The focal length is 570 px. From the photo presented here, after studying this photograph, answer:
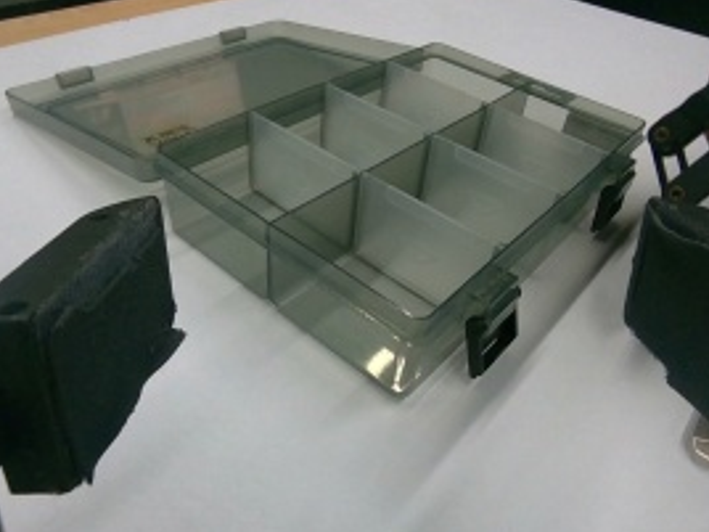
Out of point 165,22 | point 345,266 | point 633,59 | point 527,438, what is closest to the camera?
point 527,438

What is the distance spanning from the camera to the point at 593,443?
187mm

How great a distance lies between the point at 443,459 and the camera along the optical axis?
177 mm

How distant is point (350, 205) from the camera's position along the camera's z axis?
22.4 centimetres

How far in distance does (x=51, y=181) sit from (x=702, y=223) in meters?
0.27

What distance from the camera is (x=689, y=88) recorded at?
0.44 m

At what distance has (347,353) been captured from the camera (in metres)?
0.20

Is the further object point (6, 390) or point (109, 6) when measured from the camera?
point (109, 6)

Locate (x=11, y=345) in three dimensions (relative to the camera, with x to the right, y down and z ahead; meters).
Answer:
(-0.038, 0.009, 0.063)

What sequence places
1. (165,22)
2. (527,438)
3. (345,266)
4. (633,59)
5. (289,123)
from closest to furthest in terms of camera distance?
(527,438) < (345,266) < (289,123) < (165,22) < (633,59)

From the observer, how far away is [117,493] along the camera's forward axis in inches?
6.25

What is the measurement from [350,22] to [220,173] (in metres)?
0.28

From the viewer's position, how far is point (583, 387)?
20.4 centimetres

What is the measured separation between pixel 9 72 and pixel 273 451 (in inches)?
11.95

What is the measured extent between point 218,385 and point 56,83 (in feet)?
0.79

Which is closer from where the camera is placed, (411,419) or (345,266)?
(411,419)

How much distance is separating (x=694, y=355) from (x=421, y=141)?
0.581ft

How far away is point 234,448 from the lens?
0.567 feet

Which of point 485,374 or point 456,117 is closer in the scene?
point 485,374

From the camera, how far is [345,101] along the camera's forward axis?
274 millimetres

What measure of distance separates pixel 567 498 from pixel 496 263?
73 mm

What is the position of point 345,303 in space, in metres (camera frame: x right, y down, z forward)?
(-0.003, 0.011, 0.176)

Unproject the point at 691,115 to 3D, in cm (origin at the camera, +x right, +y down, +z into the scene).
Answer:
(12.8, -5.7, 21.3)
